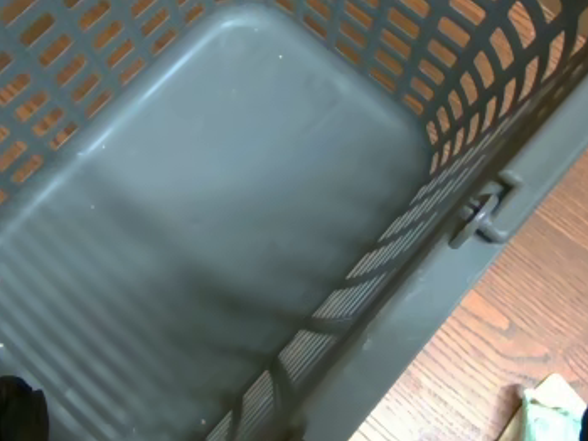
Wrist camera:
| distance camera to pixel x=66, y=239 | 17.1 inches. |
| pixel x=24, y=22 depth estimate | 12.5 inches. |
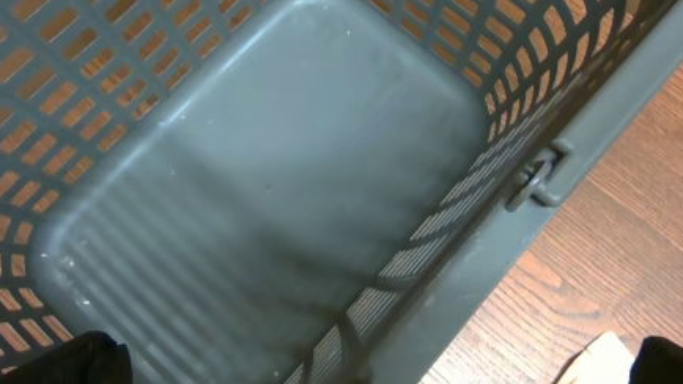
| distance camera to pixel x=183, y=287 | 16.7 inches. |
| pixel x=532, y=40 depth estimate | 14.3 inches. |
